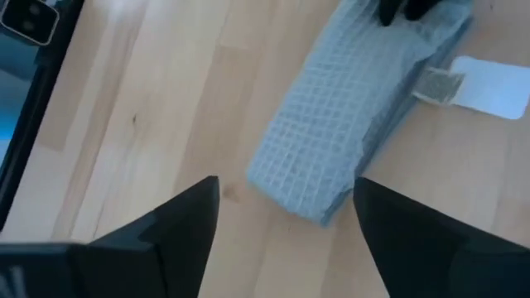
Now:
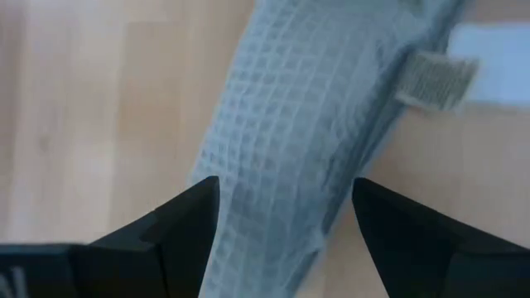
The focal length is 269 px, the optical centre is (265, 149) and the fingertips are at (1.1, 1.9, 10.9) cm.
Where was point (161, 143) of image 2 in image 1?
[229, 134]
